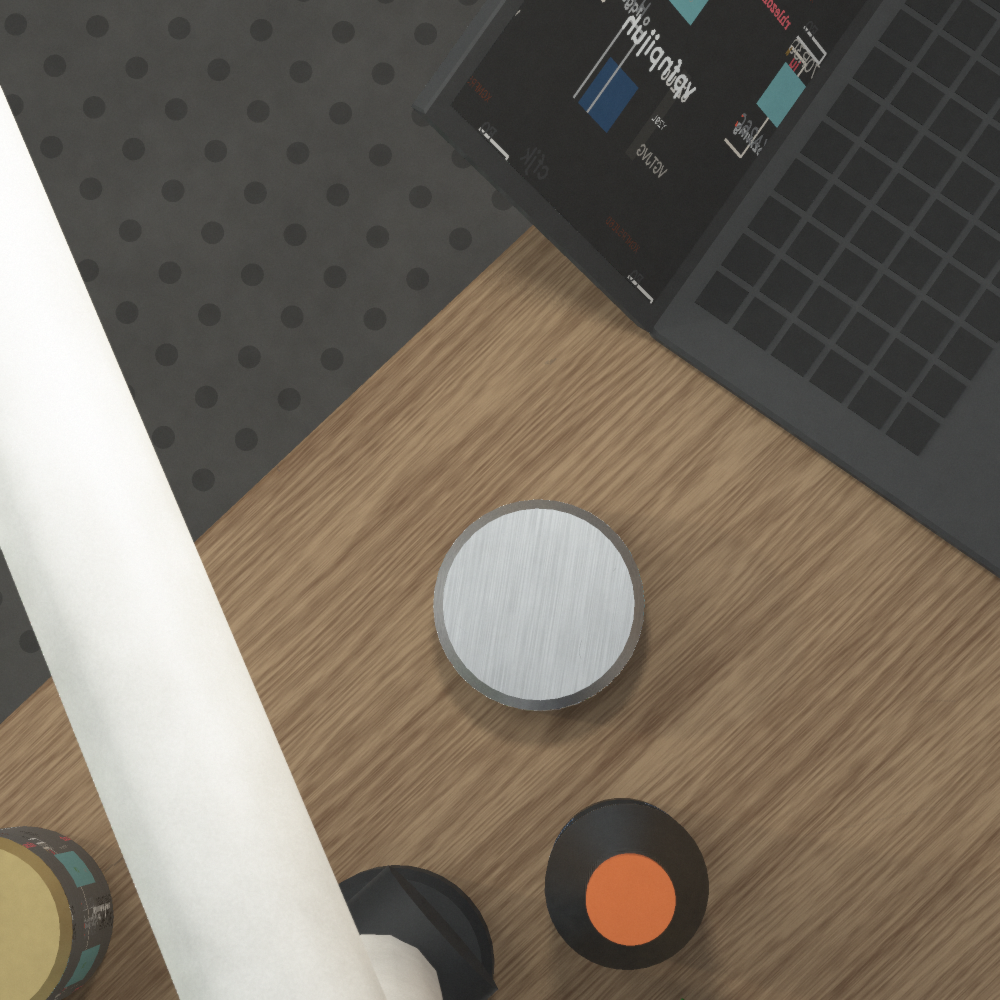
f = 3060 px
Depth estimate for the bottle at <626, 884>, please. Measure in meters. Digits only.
1.0

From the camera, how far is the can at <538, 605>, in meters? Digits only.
1.2

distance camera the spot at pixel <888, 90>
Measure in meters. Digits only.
1.3

